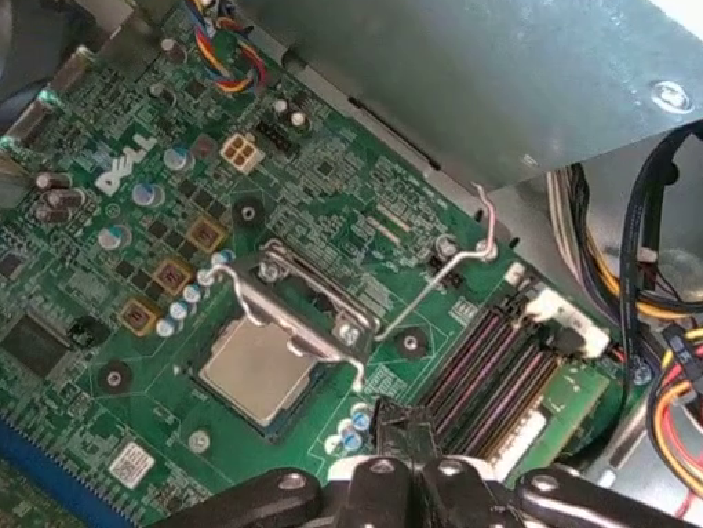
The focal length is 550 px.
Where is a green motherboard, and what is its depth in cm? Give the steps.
Pixel: (58, 334)
Endpoints: (64, 466), (339, 113)
Apparent size = √((339 - 64)² + (466 - 113)²) = 447 px
Real size ≈ 16.1 cm
Depth = focal length · real size / apparent size = 550 · 16.1 / 447 = 19.8 cm
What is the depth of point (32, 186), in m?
0.195
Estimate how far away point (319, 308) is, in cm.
19.3
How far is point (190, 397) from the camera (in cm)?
19.6
